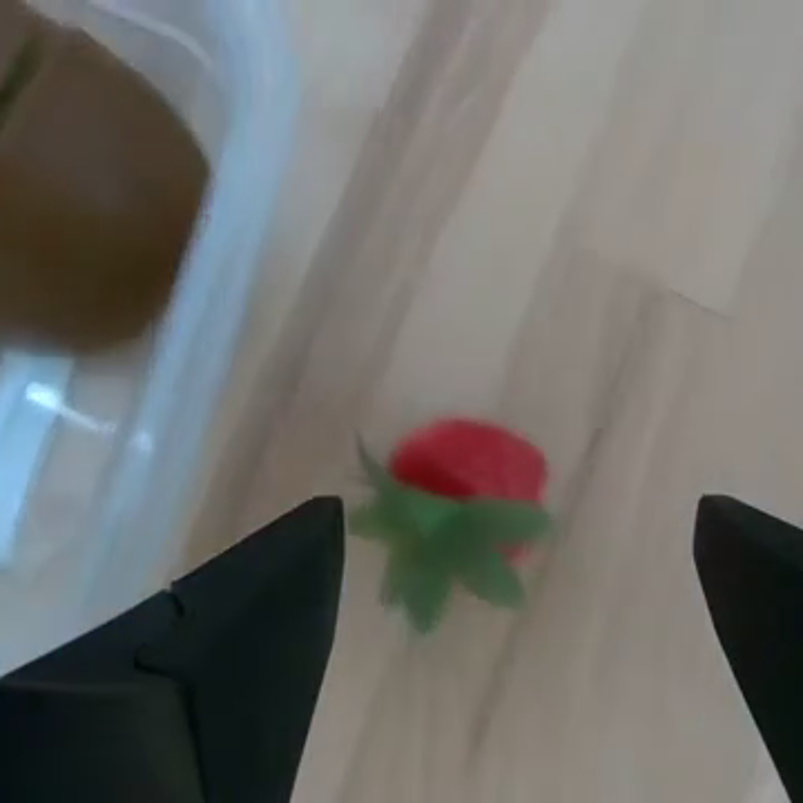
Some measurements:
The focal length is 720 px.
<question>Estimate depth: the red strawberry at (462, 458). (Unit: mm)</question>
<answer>151mm.</answer>
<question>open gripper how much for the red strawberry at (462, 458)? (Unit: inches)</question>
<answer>0.7in.</answer>
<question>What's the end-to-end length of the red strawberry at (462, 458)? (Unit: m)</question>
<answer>0.033m.</answer>
